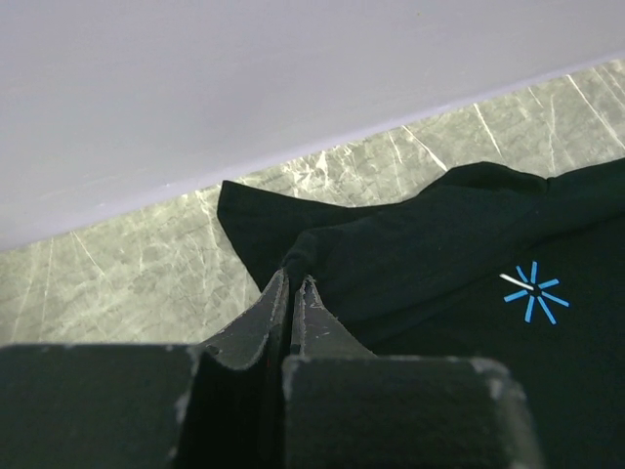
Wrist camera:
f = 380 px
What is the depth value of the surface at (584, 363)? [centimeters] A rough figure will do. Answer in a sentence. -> The surface at (584, 363) sits 26cm from the camera.
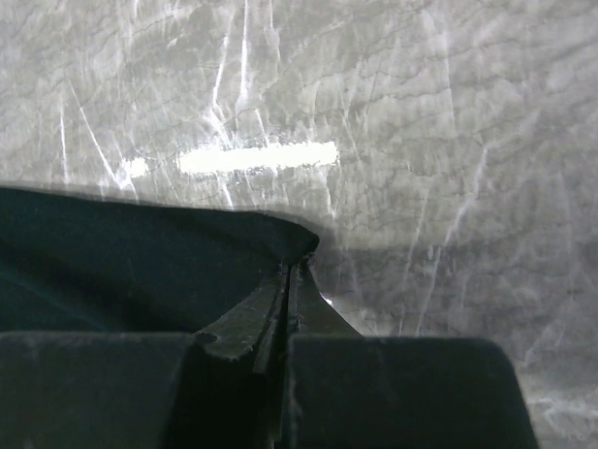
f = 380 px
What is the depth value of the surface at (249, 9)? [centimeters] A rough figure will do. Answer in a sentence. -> The surface at (249, 9) sits 14cm from the camera.
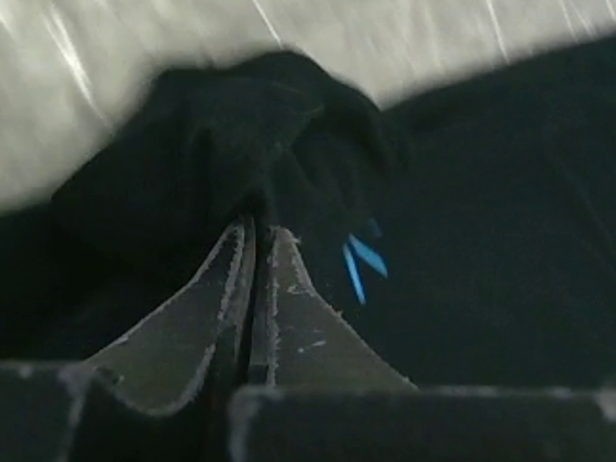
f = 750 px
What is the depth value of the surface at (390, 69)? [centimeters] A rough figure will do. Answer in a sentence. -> The surface at (390, 69) sits 38cm from the camera.
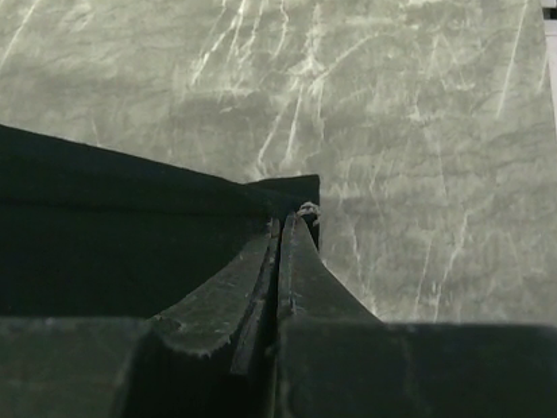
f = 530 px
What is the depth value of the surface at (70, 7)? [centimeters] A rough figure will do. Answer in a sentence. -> The surface at (70, 7) sits 28cm from the camera.
